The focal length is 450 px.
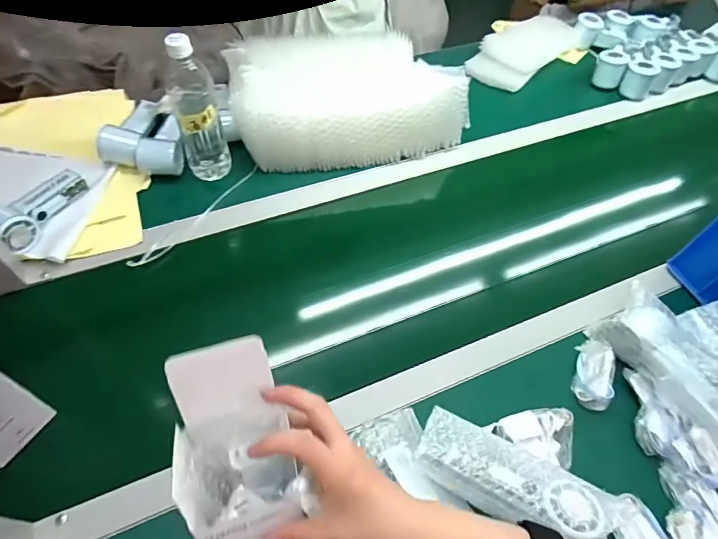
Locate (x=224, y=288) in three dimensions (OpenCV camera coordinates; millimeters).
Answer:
(-276, 38, 925)

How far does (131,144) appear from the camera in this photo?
0.699 m

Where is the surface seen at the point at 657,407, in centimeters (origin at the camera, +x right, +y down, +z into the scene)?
(35.8, 16.5, 54.2)

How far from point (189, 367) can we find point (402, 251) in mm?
804

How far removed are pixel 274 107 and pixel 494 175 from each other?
1.893ft

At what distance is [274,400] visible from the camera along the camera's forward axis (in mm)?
338

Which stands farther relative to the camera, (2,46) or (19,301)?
(2,46)

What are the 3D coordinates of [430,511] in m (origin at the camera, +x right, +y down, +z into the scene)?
(0.051, 0.172, 0.320)

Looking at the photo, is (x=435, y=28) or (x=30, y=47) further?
(x=435, y=28)

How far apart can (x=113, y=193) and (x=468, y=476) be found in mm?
631

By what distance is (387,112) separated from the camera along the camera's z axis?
2.326ft

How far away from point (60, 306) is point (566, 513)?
0.735m

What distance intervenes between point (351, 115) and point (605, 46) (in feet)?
2.199

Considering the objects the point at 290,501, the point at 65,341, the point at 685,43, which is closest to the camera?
the point at 290,501

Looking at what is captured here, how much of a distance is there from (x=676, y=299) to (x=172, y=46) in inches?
31.48

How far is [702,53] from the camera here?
0.938 metres

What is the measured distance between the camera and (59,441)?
28.02 inches

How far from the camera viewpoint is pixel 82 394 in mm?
743

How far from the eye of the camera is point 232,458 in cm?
33.7

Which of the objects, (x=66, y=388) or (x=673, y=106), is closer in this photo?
(x=66, y=388)

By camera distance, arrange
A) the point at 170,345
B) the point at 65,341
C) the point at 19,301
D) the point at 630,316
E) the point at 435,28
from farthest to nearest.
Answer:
the point at 435,28 → the point at 170,345 → the point at 65,341 → the point at 19,301 → the point at 630,316

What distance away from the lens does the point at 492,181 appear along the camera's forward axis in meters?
1.050

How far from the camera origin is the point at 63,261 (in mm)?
621
